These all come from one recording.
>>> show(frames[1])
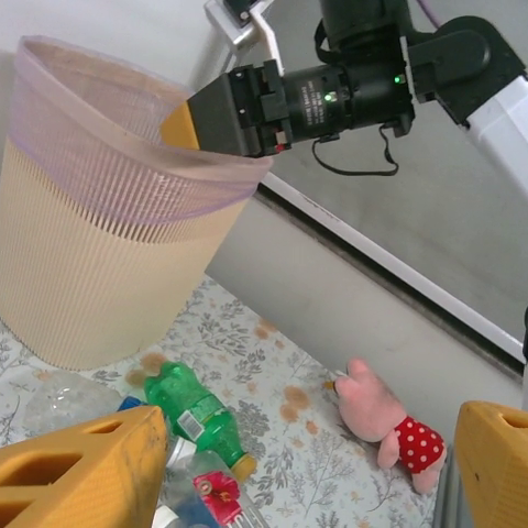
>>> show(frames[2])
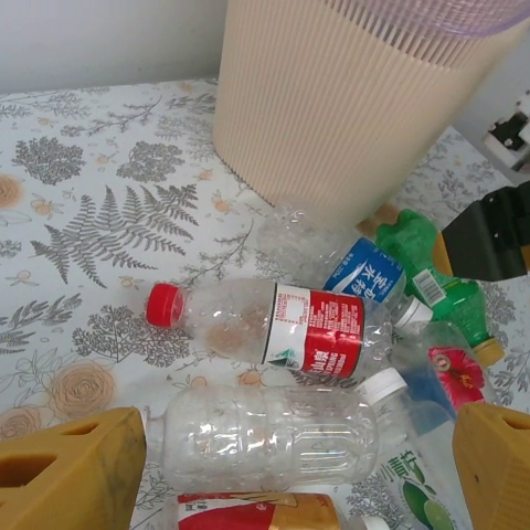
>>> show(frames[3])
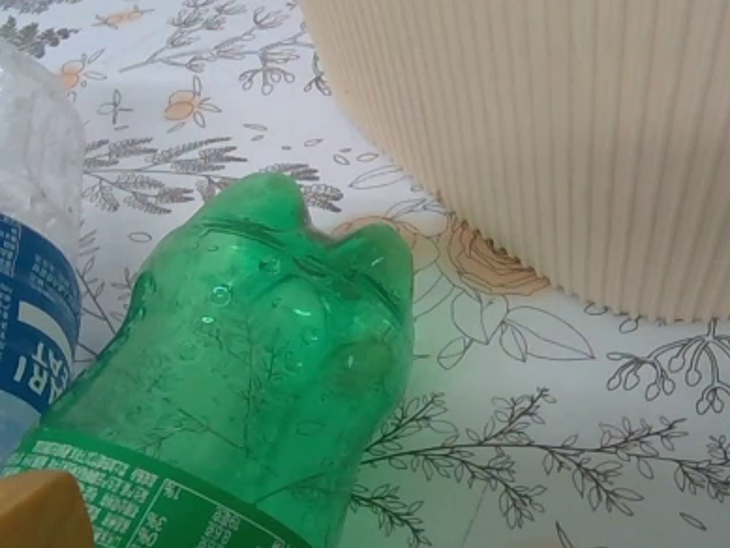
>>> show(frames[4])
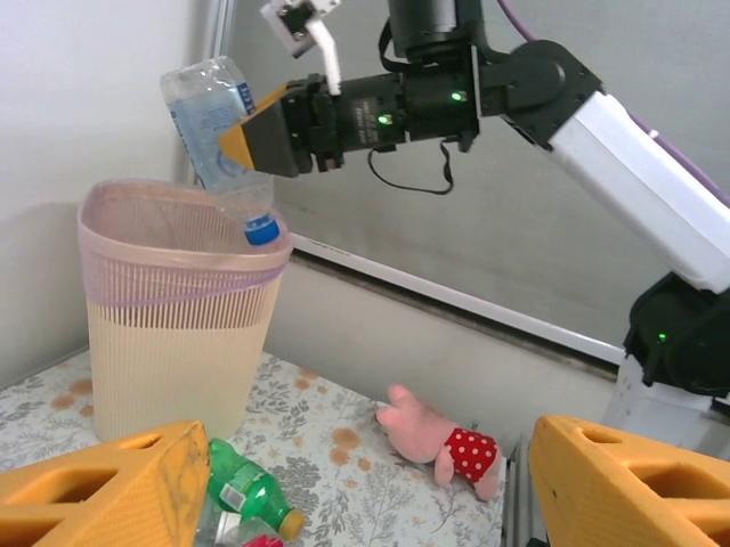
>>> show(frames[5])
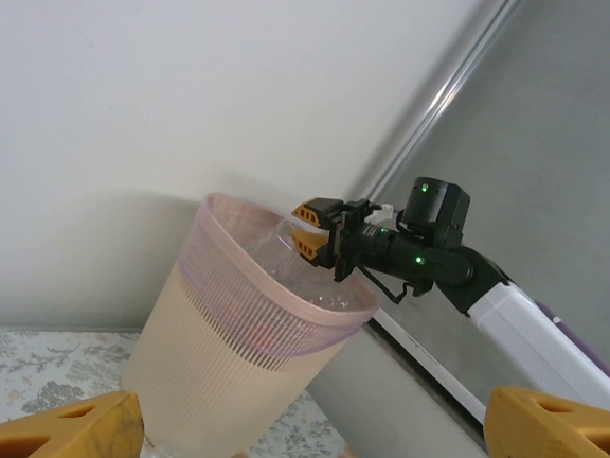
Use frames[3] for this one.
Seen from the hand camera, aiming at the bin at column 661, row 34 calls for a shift up.
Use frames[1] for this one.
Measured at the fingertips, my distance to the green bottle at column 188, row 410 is 42.2 cm.
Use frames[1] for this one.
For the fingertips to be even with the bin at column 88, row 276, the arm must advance 30.9 cm.
